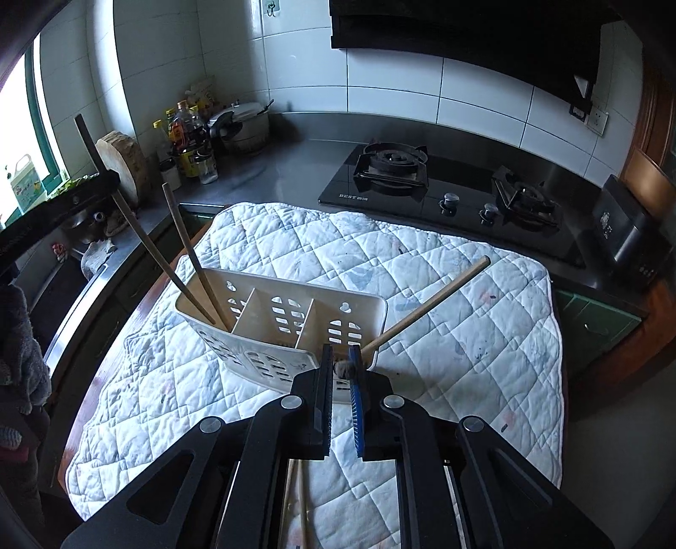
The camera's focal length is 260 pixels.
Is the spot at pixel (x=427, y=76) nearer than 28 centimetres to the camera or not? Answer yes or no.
no
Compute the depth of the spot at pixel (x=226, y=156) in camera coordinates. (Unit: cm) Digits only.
85.6
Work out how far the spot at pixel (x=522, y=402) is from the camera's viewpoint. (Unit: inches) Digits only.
10.6
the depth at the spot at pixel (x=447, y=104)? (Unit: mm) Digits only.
671
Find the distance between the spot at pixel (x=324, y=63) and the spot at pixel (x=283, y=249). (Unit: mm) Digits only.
762
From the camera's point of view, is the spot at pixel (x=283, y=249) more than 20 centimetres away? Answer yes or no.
yes
